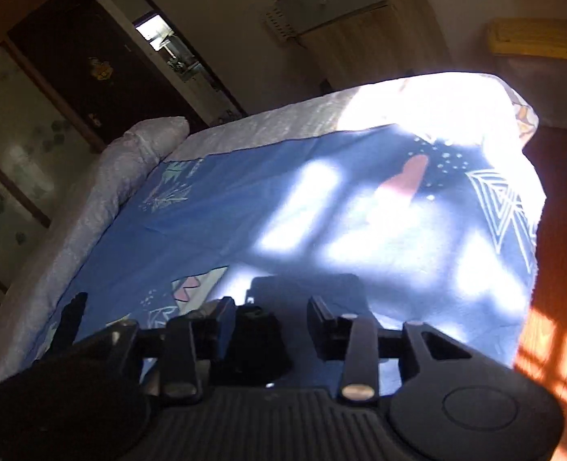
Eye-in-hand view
depth of the spot at (x=132, y=247):
584 mm
measured depth of the spot at (x=427, y=183):
244 mm
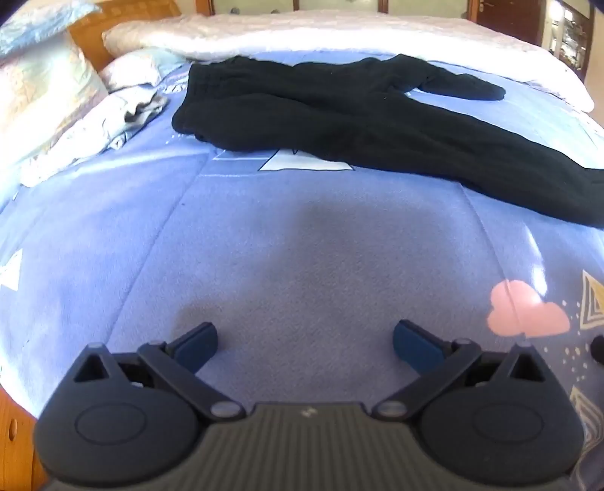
depth of the spot at (x=290, y=457):
44 mm
measured depth of the spot at (x=201, y=264):
179 mm
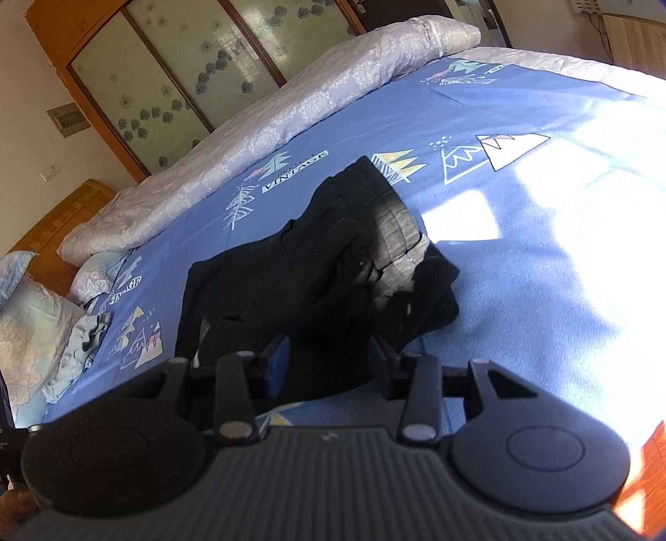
depth of the spot at (x=526, y=83):
393 mm
measured depth of the spot at (x=551, y=455):
40 mm
